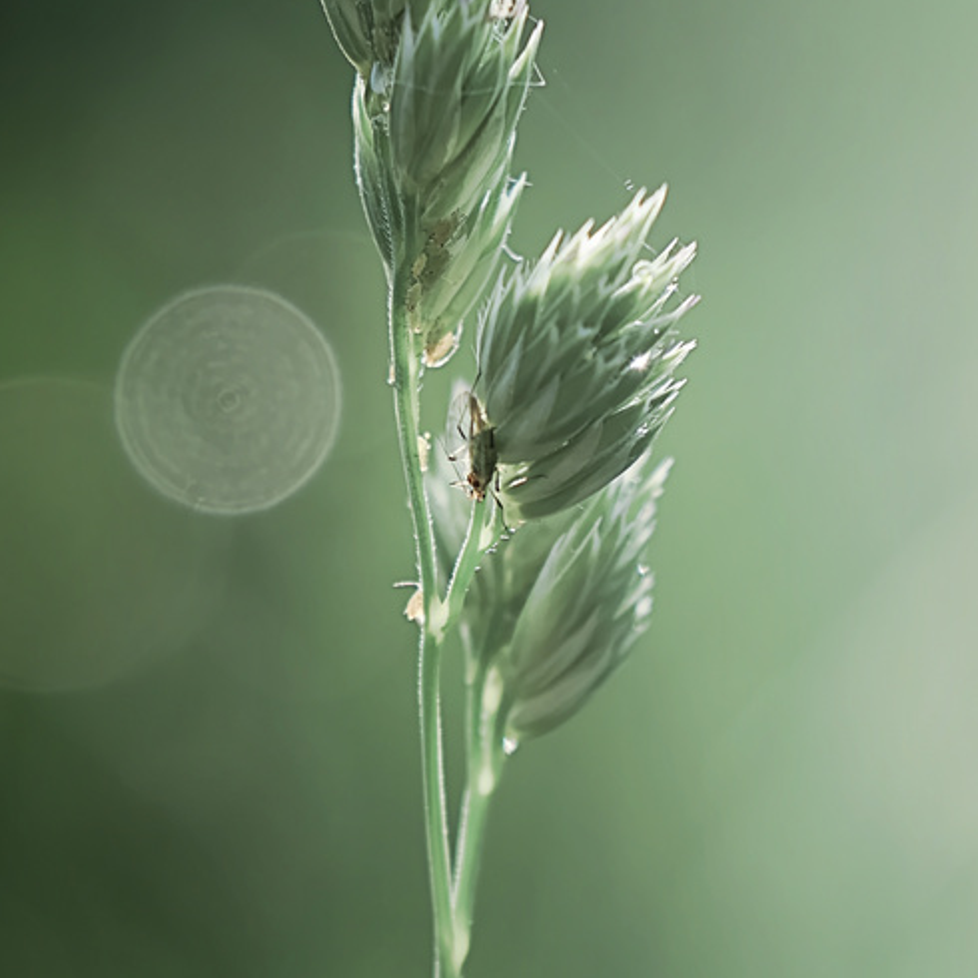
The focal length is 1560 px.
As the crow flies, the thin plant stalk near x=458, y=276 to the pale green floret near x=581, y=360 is 0.007 m.
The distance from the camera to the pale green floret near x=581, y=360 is 0.067 m.
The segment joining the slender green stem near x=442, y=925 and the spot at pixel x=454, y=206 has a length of 0.032 m.
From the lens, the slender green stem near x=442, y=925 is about 0.068 m away.
